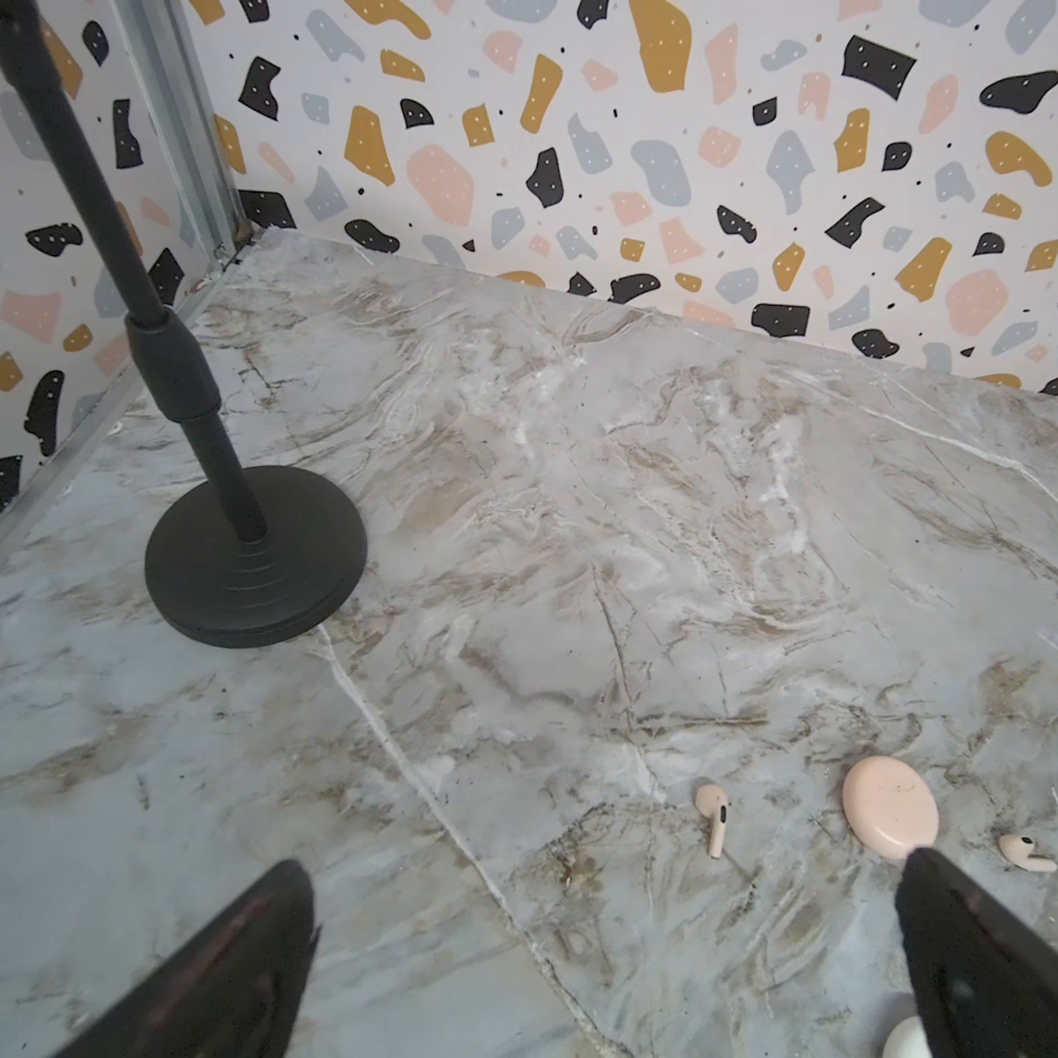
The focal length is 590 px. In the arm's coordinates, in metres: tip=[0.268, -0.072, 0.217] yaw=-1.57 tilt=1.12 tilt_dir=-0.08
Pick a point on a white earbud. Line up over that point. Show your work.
White earbud: pixel (711, 799)
Going straight down, the gripper lands at: (515, 991)
Gap right in the picture ~ 0.095 m
Gap up in the picture ~ 0.078 m
Picture right, in the arm's axes = (cos(yaw), sin(yaw)) = (cos(-1.57), sin(-1.57)) = (0.001, -1.000)
Picture up, in the arm's axes = (-sin(yaw), cos(yaw)) = (1.000, 0.001)
Move = gap right * picture right + gap up * picture up = 0.095 * (0.001, -1.000) + 0.078 * (1.000, 0.001) = (0.078, -0.095) m
Goal = tip + move = (0.268, -0.072) + (0.078, -0.095) = (0.346, -0.167) m
Length of the move = sqrt(0.078**2 + (-0.095)**2) = 0.123 m
Already lined up (within 0.02 m)? 0.123 >= 0.02, so no
